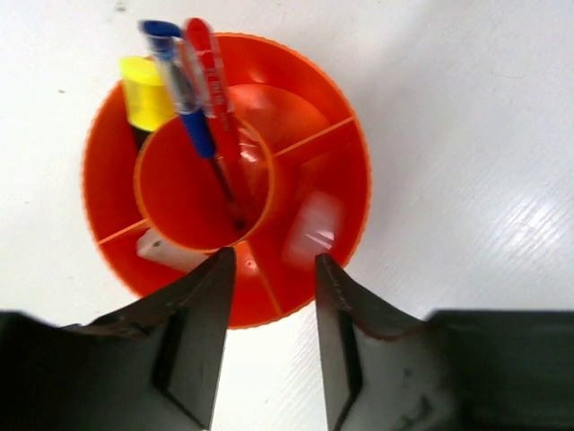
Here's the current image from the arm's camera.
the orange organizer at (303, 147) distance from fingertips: 6 cm.
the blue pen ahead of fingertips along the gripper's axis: 3 cm.
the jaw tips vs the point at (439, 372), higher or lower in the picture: Higher.
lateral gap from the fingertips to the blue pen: Left by 3 cm.
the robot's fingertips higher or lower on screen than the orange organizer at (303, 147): Lower.
